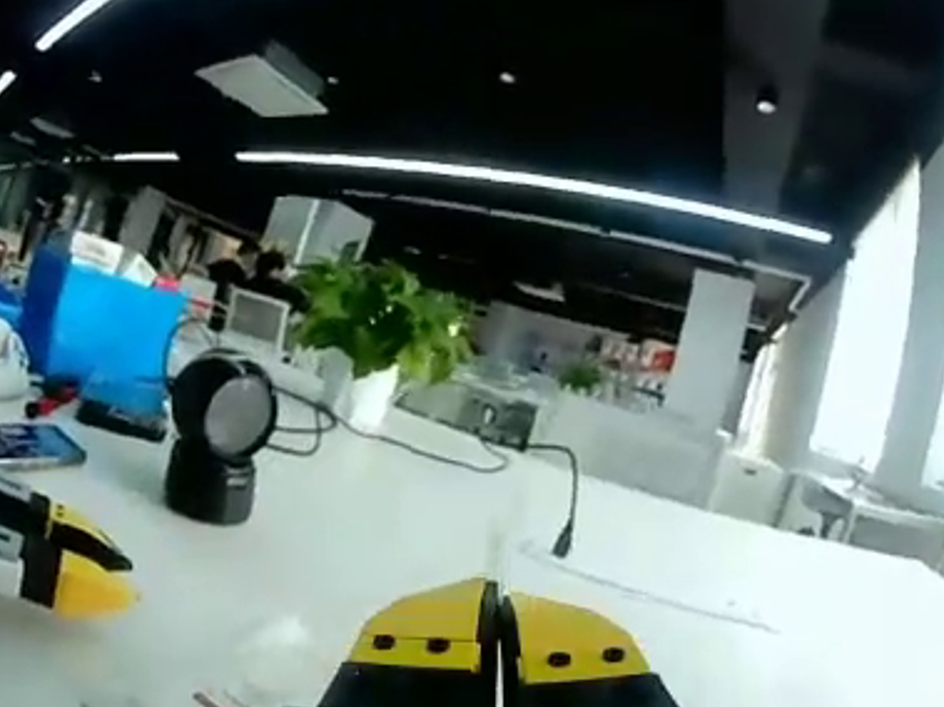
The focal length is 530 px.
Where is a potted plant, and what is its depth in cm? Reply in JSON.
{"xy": [387, 327], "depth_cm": 90.2}
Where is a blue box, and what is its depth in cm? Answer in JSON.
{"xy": [88, 322], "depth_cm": 50.3}
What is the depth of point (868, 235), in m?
3.262
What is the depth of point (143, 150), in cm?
472.7
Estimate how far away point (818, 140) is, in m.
2.648
